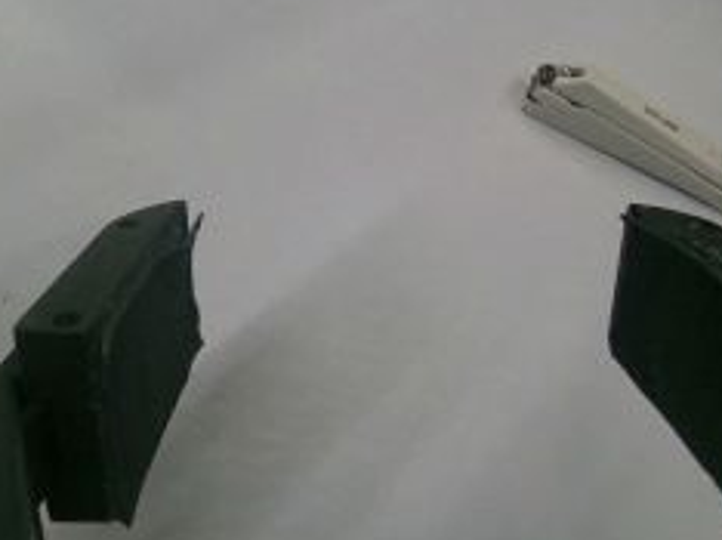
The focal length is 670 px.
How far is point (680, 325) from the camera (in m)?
0.085
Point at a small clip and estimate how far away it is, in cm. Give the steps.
Pixel: (578, 100)
Opposite edges: (630, 165), (658, 110)
Size in pixels = √((658 − 630)² + (165 − 110)²) = 62 px
Physical size ≈ 1.6 cm
Depth = focal length × physical size ÷ size in pixels = 670 × 1.6 ÷ 62 = 17.3 cm
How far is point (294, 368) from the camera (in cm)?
13.3
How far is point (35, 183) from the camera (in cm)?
13.9
